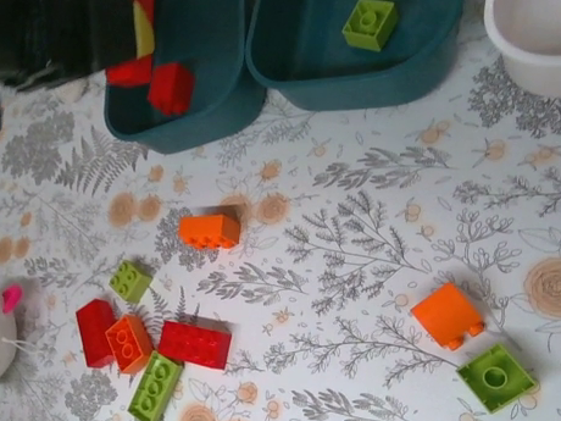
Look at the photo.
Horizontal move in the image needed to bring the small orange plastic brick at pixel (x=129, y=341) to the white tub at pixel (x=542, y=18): right.
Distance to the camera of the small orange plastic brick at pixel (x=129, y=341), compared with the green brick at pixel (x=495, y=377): farther.
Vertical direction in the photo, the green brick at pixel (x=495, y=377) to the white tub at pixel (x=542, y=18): up.
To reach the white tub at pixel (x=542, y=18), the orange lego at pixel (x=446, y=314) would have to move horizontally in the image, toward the right.
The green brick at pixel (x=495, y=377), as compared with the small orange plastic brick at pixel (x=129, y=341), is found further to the right in the image.
